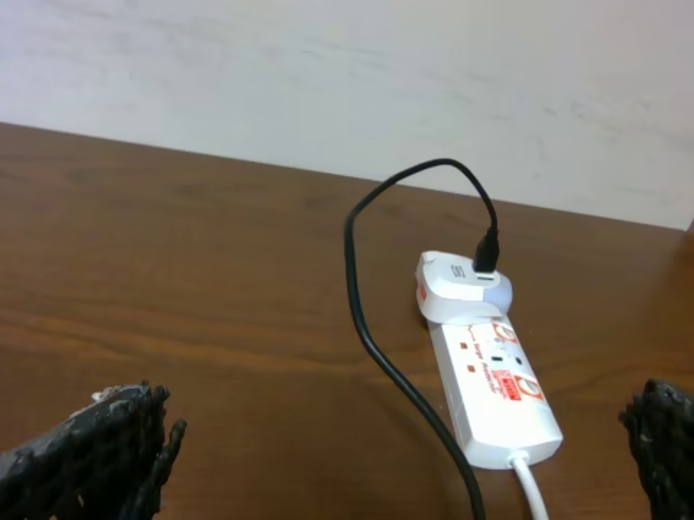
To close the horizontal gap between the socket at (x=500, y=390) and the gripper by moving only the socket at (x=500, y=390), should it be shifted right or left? Left
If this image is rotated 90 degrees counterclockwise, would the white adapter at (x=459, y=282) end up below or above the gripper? Above
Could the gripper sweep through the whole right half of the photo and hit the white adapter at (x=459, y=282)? Yes
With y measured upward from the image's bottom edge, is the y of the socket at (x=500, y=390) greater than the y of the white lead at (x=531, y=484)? Yes
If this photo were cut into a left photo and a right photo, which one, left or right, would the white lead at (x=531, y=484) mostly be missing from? Left
